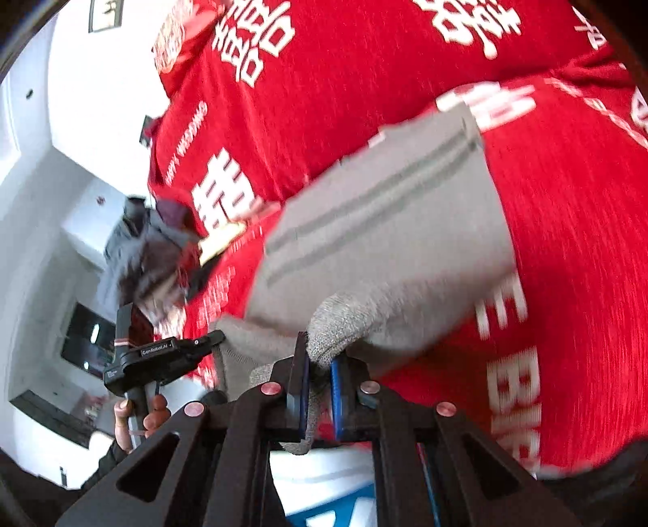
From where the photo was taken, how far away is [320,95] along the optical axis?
16.50 inches

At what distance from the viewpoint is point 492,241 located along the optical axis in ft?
0.525

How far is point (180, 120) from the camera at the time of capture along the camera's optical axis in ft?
2.074

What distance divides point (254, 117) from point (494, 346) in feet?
2.197

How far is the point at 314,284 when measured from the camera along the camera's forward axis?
12.72 inches

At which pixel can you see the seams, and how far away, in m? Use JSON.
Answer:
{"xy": [385, 195], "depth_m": 0.279}

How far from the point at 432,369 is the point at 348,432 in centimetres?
12.4

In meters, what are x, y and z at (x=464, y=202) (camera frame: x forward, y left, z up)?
(0.196, -0.135, 0.069)

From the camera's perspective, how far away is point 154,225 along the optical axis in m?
0.892

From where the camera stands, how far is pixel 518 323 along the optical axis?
0.130 meters

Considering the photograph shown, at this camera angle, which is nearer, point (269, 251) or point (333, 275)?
point (333, 275)

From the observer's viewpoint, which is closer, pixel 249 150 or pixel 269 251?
pixel 269 251

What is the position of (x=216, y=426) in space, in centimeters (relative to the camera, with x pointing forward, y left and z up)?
(6.4, 3.2, -4.7)

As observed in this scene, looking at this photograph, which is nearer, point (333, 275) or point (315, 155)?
point (333, 275)

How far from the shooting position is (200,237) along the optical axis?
39.63 inches

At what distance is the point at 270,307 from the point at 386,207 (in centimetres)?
22.2

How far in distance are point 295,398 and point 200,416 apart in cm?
3.3

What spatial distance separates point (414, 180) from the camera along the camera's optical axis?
0.836 ft
